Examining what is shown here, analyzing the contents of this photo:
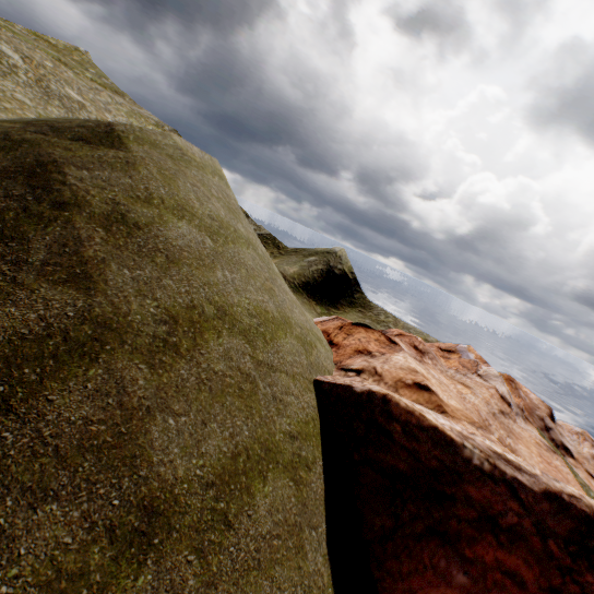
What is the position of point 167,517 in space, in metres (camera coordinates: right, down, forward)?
(-2.34, 4.03, 6.42)

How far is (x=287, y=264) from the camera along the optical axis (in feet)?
104

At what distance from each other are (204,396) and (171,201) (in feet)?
19.3

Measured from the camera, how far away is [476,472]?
10.1 m

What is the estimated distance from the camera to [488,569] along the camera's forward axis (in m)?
9.22

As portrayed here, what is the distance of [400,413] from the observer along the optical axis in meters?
10.7

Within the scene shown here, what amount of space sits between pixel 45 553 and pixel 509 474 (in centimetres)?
1138

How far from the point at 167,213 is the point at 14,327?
15.8 ft

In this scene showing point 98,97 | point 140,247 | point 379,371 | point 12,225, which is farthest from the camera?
point 98,97

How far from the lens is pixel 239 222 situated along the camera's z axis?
13.6 meters

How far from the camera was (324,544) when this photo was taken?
28.9ft

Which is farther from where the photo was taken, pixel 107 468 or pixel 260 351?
pixel 260 351

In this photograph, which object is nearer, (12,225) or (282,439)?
(12,225)

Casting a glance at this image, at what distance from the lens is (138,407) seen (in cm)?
695

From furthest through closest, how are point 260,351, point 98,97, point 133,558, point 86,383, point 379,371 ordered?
point 98,97, point 379,371, point 260,351, point 86,383, point 133,558

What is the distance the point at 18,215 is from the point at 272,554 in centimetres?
916

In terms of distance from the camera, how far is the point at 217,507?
7.14m

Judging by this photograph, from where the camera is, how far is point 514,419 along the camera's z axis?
1853 cm

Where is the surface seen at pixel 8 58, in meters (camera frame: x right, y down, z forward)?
(-22.34, -18.51, 29.08)

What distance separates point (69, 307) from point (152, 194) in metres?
4.31

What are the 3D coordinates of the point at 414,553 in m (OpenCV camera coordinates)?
(3.39, 7.37, 9.66)

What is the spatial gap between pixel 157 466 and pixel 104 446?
103 cm

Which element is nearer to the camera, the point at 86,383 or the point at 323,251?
the point at 86,383
